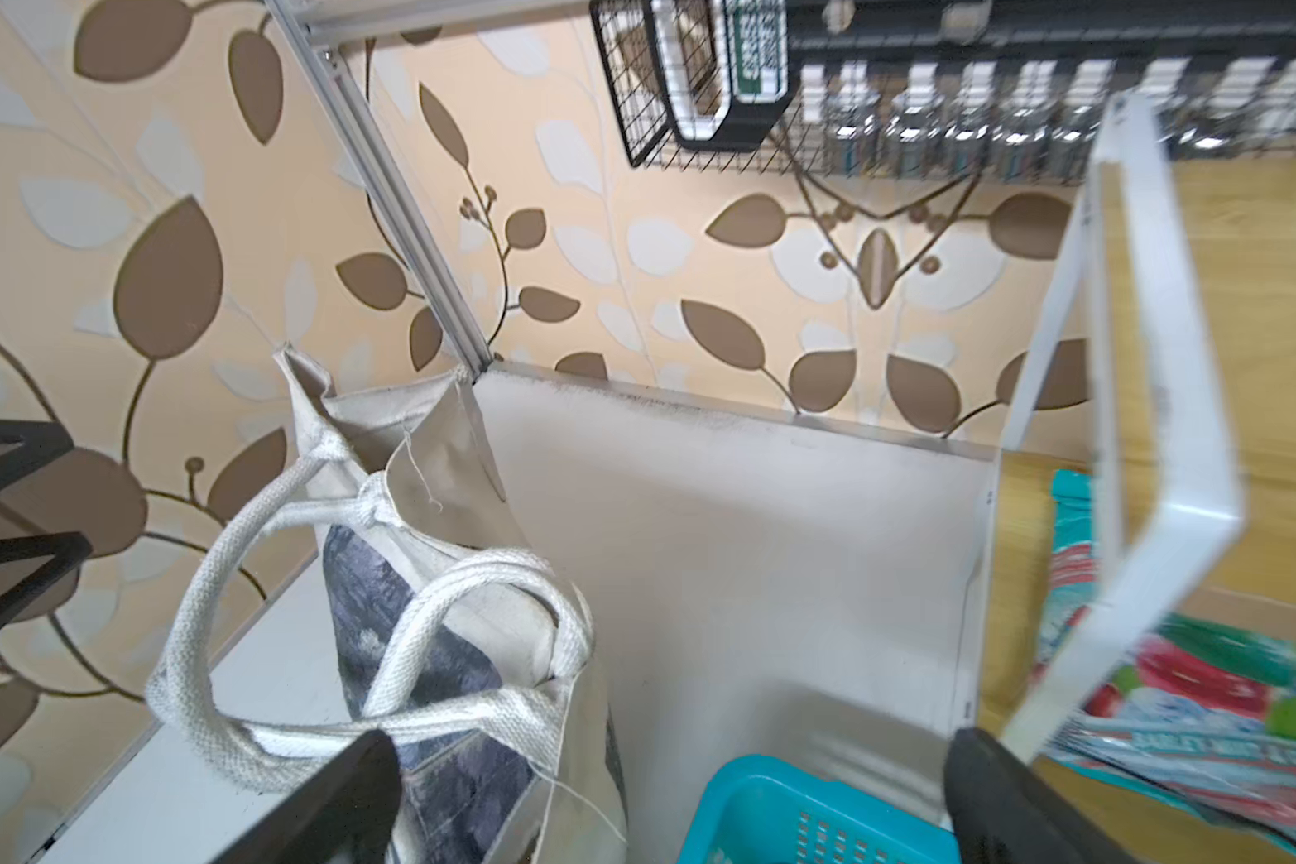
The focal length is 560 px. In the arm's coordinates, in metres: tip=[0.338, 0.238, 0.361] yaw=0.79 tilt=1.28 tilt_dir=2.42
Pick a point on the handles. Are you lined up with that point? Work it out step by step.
Handles: at (395, 657)
Spot straight below the gripper: below the picture
Gap right in the picture ~ -0.137 m
Gap up in the picture ~ 0.078 m
Picture right, in the arm's axes = (cos(yaw), sin(yaw)) = (cos(0.79), sin(0.79)) = (0.704, 0.710)
Picture up, in the arm's axes = (-sin(yaw), cos(yaw)) = (-0.710, 0.704)
Move = gap right * picture right + gap up * picture up = -0.137 * (0.704, 0.710) + 0.078 * (-0.710, 0.704) = (-0.152, -0.042) m
New position = tip + move = (0.338, 0.238) + (-0.152, -0.042) = (0.186, 0.196) m
Distance to move = sqrt((-0.152)**2 + (-0.042)**2) = 0.158 m
Lined up (within 0.02 m)? 0.158 >= 0.02, so no
